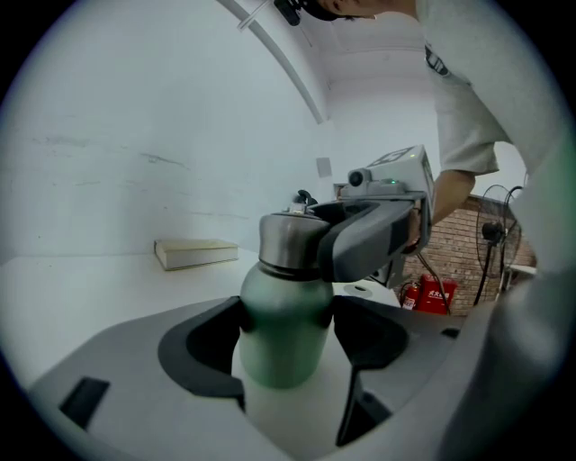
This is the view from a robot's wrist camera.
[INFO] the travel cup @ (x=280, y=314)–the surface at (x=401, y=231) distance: 9.1 centimeters
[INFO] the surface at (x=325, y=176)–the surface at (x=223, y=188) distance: 130.0 centimeters
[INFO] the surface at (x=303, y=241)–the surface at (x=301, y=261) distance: 1.4 centimeters
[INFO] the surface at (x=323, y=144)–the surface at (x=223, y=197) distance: 144.9 centimeters
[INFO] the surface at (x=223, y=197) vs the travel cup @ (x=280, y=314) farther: the surface at (x=223, y=197)
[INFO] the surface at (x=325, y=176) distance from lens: 150.6 centimeters
